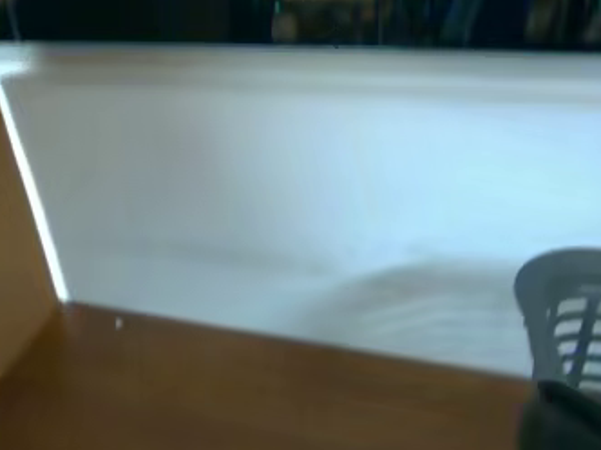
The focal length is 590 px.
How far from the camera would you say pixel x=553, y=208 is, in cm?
about 64.3 centimeters
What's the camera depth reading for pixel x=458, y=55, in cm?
about 61.2 centimeters
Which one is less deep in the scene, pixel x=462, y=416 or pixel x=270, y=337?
pixel x=462, y=416
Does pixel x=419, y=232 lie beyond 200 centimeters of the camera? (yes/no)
no
